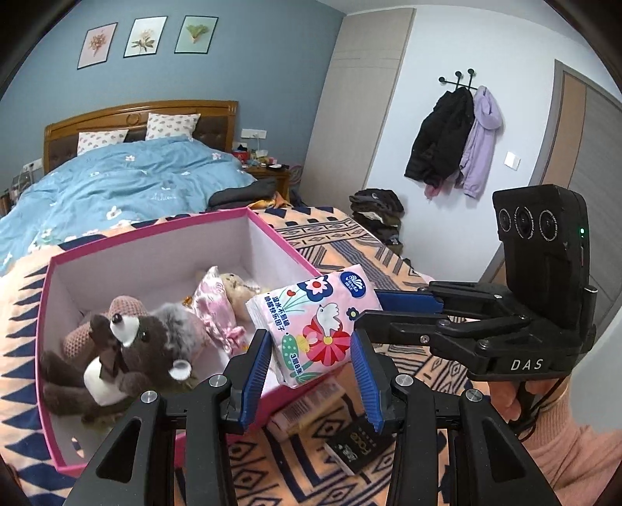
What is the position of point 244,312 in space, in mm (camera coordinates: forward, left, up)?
(278, 82, -45)

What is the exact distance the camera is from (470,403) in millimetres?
61

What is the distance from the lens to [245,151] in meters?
1.914

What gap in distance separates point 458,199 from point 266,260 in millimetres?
1413

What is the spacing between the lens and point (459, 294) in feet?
0.492

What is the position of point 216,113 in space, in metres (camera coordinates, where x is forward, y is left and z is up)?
(1.510, 0.781, 1.314)

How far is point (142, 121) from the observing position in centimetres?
117.9

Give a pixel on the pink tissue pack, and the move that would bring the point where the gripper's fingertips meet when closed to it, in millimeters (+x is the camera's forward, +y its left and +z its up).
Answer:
[317,329], offset (-5, -2, 6)

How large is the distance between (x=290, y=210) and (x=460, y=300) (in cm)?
52.6

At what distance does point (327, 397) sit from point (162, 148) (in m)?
1.650

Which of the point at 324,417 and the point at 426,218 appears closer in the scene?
the point at 324,417

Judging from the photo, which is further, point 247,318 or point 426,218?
point 426,218

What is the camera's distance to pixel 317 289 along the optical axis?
0.444ft

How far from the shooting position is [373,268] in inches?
19.01

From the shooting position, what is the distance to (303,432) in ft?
0.697

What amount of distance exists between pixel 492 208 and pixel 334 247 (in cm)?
119.7

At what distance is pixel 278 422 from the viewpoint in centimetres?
17.1

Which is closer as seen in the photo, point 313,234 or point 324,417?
point 324,417
